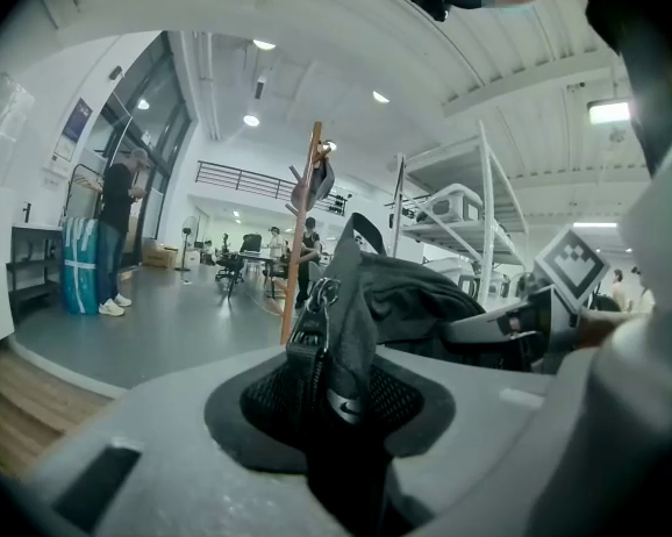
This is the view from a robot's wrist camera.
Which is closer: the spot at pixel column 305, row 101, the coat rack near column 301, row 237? The coat rack near column 301, row 237.
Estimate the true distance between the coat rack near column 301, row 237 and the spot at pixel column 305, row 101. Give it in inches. 210.5 in.
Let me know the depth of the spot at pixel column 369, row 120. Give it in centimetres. 402.9 cm.
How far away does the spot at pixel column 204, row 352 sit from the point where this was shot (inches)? 47.6 in.
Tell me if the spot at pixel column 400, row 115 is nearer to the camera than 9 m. Yes.
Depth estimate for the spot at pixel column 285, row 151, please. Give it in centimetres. 559.0 cm.
